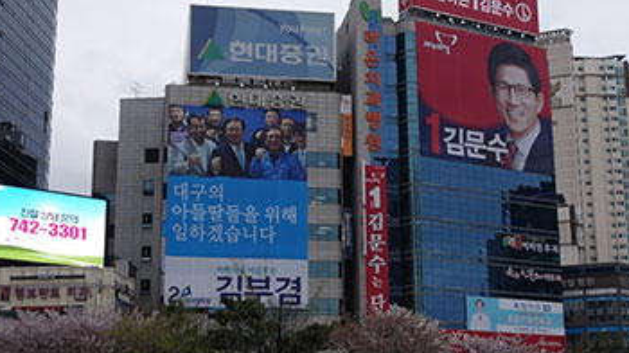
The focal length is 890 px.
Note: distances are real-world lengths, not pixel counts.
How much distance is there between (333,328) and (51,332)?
15.1 meters

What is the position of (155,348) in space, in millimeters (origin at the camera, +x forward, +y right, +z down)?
(43895, -7935, 8601)

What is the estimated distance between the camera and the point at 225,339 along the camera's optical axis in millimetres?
45230

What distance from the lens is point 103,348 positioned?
147 ft

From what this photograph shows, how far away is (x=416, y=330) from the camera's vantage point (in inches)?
1846

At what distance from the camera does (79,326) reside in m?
46.4

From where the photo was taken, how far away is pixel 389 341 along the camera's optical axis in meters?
45.2

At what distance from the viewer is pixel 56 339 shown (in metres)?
46.5

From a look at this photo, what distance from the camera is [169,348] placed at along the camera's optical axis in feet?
141

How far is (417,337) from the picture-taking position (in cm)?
4635

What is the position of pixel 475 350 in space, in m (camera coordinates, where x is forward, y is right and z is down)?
(62.64, 11.48, 12.43)

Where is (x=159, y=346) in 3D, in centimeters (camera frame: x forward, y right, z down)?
(4334, -766, 840)

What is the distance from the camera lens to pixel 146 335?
43.7 metres
